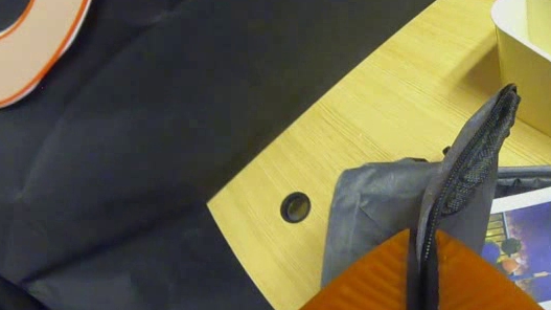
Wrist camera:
Say how far the light wood-grain table @ column 394, row 95 is from pixel column 132, row 23. Use centimeters.

42.8 centimetres

Depth to the light wood-grain table @ column 394, row 95, please. Use centimeters.

53.0 centimetres

Which is nearer in depth, pixel column 186, row 229 or pixel column 153, row 116?

pixel column 153, row 116

What's the distance to pixel column 271, row 132 from the camera position, in centimeters?

60.7 centimetres

pixel column 132, row 23 further than 25 centimetres from cam
Write 1 for yes and 0 for no.

1

camera distance: pixel column 388, row 156 less than pixel column 514, row 152? Write 1 for yes and 0 for no.

0

